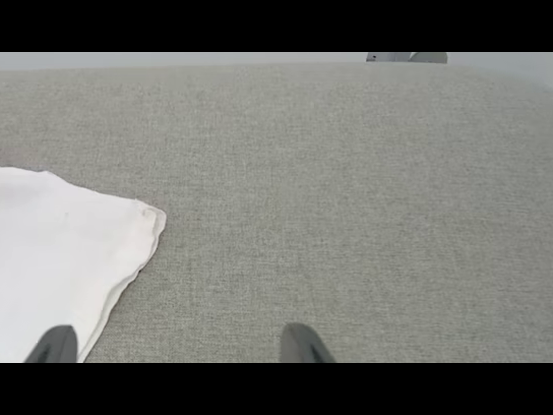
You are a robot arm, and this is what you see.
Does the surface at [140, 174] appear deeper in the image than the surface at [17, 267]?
Yes
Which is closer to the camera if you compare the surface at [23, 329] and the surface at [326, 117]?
The surface at [23, 329]
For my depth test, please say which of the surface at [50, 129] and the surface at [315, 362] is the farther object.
The surface at [50, 129]
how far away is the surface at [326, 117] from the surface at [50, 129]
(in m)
0.191 meters
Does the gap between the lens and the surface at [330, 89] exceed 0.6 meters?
No
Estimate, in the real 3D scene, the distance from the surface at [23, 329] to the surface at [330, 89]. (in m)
0.282 meters
